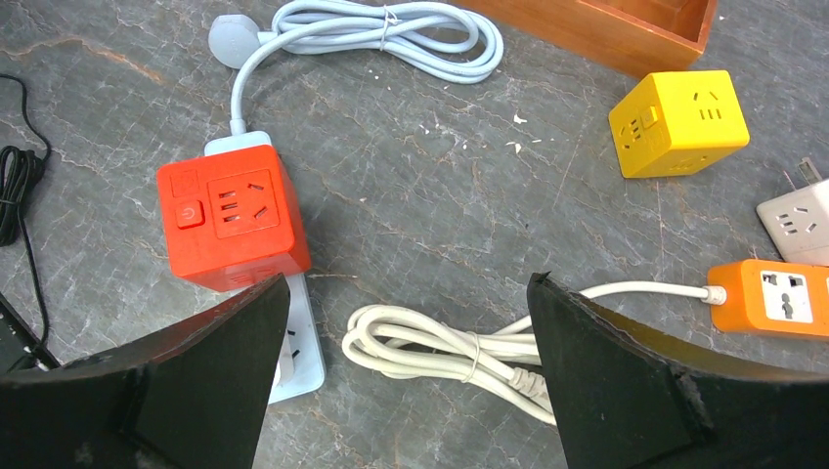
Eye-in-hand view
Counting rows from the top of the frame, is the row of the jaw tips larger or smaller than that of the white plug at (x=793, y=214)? The row number is larger for the jaw tips.
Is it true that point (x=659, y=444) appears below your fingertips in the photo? Yes.
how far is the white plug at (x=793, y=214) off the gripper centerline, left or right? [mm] 282 millimetres right, more or less.
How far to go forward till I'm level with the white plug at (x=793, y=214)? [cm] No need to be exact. Roughly 13 centimetres.
